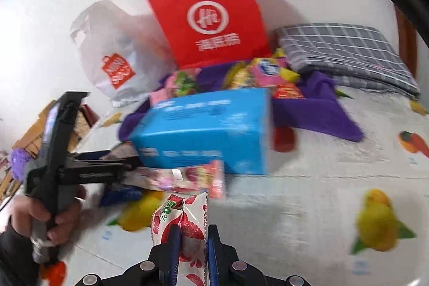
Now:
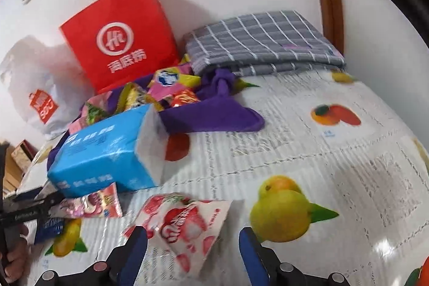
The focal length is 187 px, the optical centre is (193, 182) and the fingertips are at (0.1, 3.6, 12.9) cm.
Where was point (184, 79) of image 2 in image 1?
[285, 73]
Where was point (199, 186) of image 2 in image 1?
[311, 184]
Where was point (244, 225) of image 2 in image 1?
[352, 229]
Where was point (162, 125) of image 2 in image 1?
[272, 113]
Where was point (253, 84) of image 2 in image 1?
[347, 95]
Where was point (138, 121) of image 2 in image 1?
[260, 102]
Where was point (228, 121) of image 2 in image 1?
[334, 125]
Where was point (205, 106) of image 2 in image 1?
[314, 104]
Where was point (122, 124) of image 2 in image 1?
[241, 101]
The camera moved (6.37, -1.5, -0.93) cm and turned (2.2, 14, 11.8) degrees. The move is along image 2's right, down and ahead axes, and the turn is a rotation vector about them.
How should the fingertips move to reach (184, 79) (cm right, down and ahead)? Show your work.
Match in image 1: (285, 73)
Lens distortion: too large to triangulate
Depth by eye ≈ 28.1 cm
Right of the camera ≈ -1.5 cm
Down from the camera ≈ -17.2 cm
From the fingertips = (right, down, depth) - fingertips = (-1.5, -17.2, 28.1) - (0.1, 3.6, 12.9) = (-1.6, -20.8, 15.2) cm
Would the fingertips close on that exact spot? no
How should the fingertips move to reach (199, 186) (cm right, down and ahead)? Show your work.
Match in image 1: (311, 184)
Lens distortion: too large to triangulate
Depth by eye ≈ 18.0 cm
Right of the camera = (x - centre x) · depth / focal length = (199 - 193) · 18.0 / 187 = 0.6 cm
Down from the camera = (y - centre y) · depth / focal length = (186 - 182) · 18.0 / 187 = 0.4 cm
From the fingertips = (right, down, depth) - fingertips = (0.6, 0.4, 18.0) - (0.1, 3.6, 12.9) = (0.5, -3.2, 5.1) cm
Would the fingertips close on that exact spot? no
